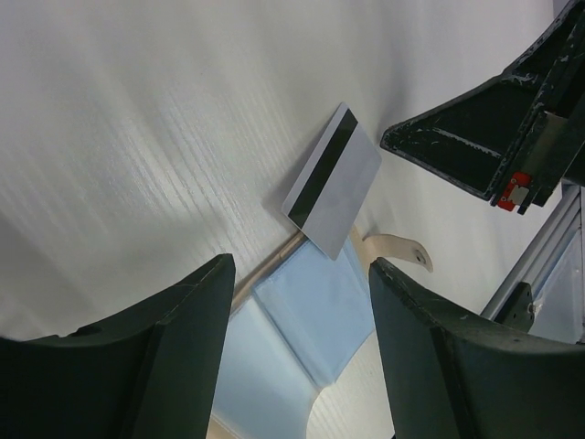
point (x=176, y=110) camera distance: 6 inches
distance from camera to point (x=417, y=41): 10 inches
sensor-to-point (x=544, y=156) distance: 7 inches
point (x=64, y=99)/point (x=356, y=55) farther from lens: point (x=356, y=55)
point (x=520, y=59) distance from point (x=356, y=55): 4 inches
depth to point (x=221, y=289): 5 inches
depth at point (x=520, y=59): 7 inches
